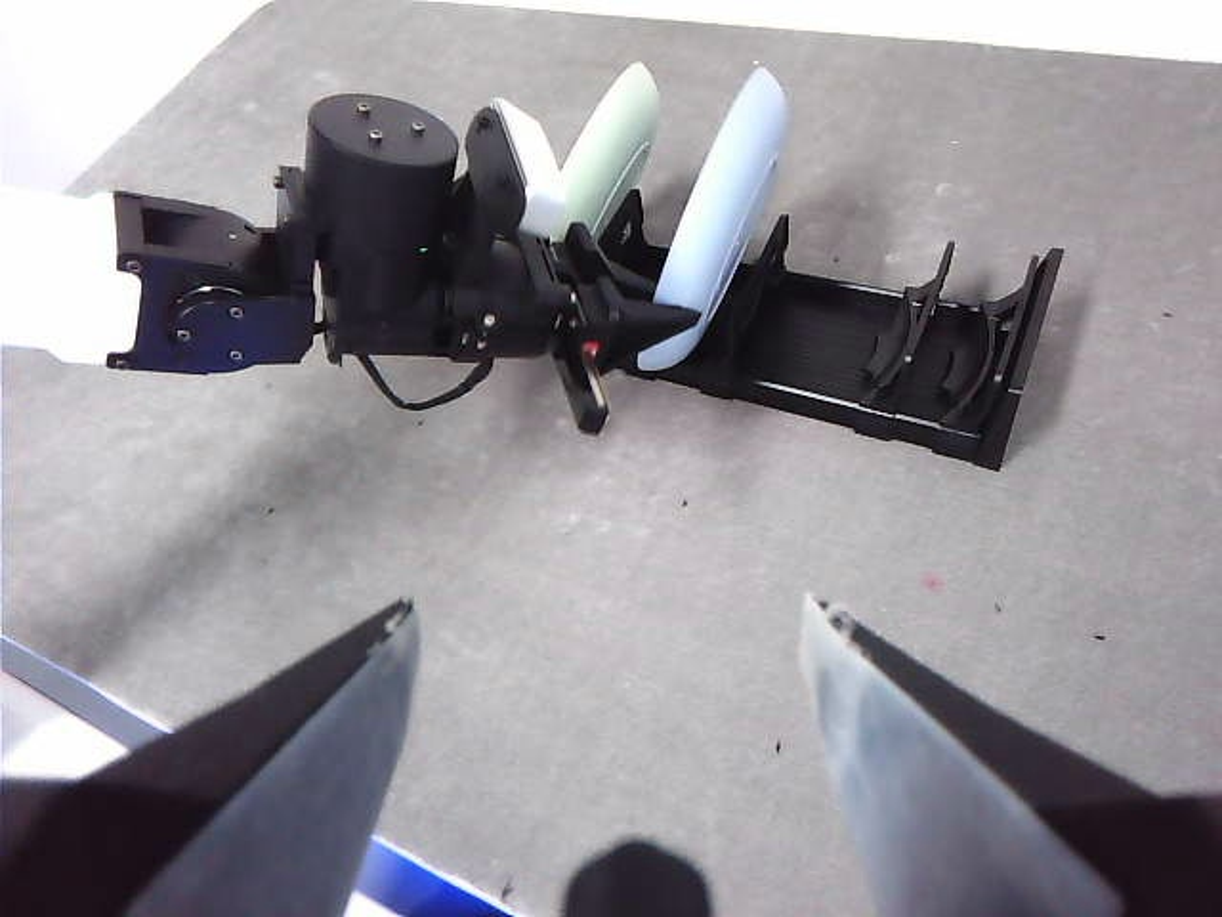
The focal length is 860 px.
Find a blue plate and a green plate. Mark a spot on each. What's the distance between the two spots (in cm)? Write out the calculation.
Blue plate: pixel (724, 182), depth ≈ 46.2 cm
Green plate: pixel (611, 138), depth ≈ 53.0 cm
Difference in the image plane ≈ 7.8 cm
Depth difference = 53.0 − 46.2 = 6.8 cm
Distance = √(difference in the image plane² + depth difference²) = √(7.8² + 6.8²) = 10.3 cm
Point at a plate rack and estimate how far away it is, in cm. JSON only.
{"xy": [898, 363], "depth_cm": 56.0}
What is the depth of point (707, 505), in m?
0.558
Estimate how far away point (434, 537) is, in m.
0.580
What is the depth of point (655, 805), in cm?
46.4
